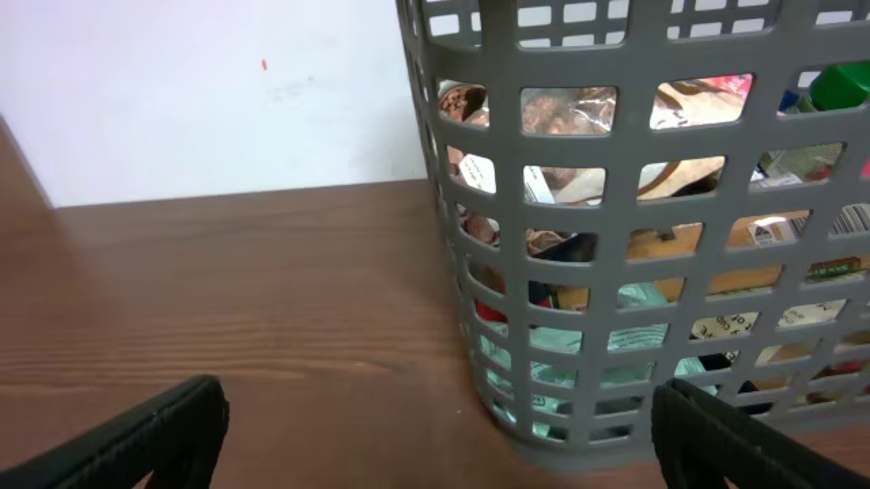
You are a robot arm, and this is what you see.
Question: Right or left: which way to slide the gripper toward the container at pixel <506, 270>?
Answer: right

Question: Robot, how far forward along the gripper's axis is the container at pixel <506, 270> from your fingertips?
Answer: 6.8 centimetres

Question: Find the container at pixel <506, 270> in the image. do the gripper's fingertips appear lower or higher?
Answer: lower

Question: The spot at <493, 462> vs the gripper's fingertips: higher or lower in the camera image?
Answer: lower

